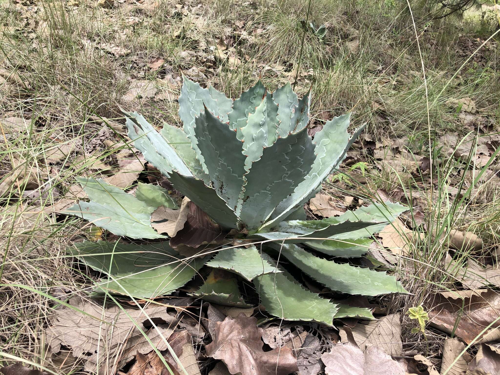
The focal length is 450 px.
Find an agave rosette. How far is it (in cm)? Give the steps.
Location: (245, 205)
Endpoints: (82, 183), (390, 220)
Size in pixels = √((390 − 82)² + (220 − 183)²) = 310 px
Physical size ≈ 63.5 cm
Depth = focal length × physical size / size in pixels = 450 × 63.5 / 310 = 92.2 cm
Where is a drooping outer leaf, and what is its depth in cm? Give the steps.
Location: (340, 273)
Endpoints: (269, 244), (405, 292)
Size in pixels = √((405 − 269)² + (292 − 244)²) = 144 px
Physical size ≈ 30.0 cm
Depth = focal length × physical size / size in pixels = 450 × 30.0 / 144 = 93.8 cm
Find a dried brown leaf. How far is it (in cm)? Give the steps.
Location: (378, 334)
Endpoints: (340, 333), (400, 335)
Size in pixels = √((400 − 340)² + (335 − 333)²) = 60 px
Physical size ≈ 11.9 cm
Depth = focal length × physical size / size in pixels = 450 × 11.9 / 60 = 89.2 cm
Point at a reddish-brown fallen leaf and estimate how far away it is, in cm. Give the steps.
Location: (197, 229)
Endpoints: (170, 241), (214, 222)
Size in pixels = √((214 − 170)² + (241 − 222)²) = 48 px
Physical size ≈ 9.6 cm
Depth = focal length × physical size / size in pixels = 450 × 9.6 / 48 = 90.0 cm
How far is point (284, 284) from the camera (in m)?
0.917
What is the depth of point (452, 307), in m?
0.954
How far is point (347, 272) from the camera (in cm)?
95.1
